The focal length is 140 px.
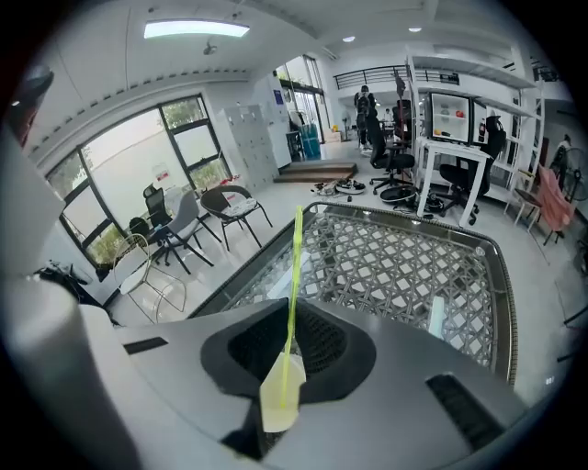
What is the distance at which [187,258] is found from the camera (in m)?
1.63

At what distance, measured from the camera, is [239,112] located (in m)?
2.13

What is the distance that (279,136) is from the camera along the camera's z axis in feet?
9.90

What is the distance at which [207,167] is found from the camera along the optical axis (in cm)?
260.9

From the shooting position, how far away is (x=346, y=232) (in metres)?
0.39

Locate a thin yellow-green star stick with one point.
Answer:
(294,276)

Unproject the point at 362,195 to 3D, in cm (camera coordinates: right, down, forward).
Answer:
(94.3, -53.0, 178.9)

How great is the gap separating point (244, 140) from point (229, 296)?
3056 mm

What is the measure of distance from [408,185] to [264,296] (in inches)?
79.68

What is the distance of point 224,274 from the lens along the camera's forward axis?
1268mm

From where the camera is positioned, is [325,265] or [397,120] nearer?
[325,265]

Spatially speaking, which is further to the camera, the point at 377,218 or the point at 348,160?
the point at 348,160

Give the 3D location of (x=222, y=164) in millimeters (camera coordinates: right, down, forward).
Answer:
(-1694, -1610, 2864)

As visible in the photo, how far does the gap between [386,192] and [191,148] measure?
3596 millimetres

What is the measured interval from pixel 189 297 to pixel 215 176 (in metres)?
2.70

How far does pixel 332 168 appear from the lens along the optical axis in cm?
246.2

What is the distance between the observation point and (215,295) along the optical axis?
0.976ft

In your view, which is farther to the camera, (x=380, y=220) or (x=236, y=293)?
(x=380, y=220)
